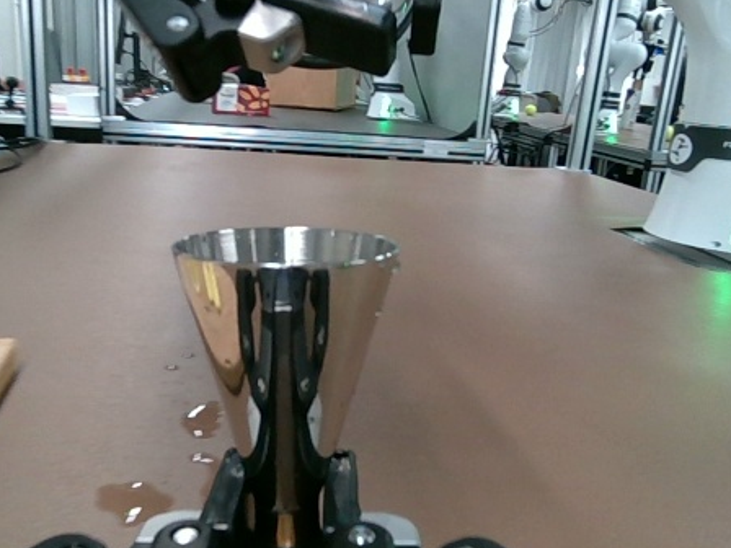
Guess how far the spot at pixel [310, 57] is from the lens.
Around 0.239m.
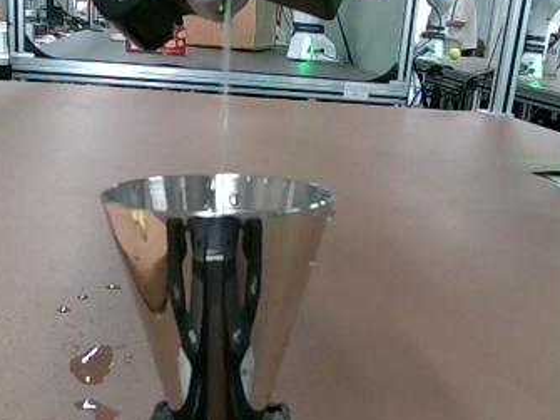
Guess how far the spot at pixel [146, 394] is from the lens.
Around 0.300m.
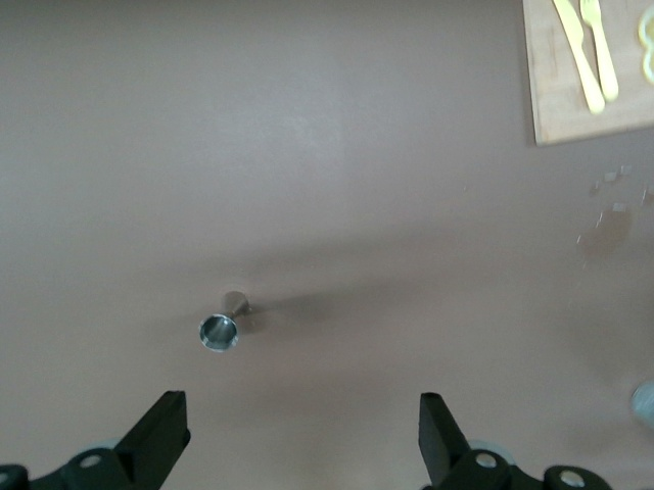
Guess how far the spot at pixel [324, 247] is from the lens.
Around 0.592m.
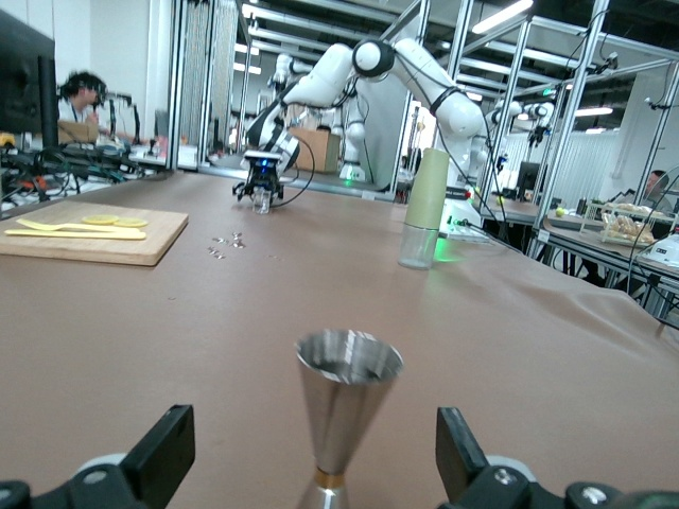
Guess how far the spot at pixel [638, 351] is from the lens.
Around 0.566m.
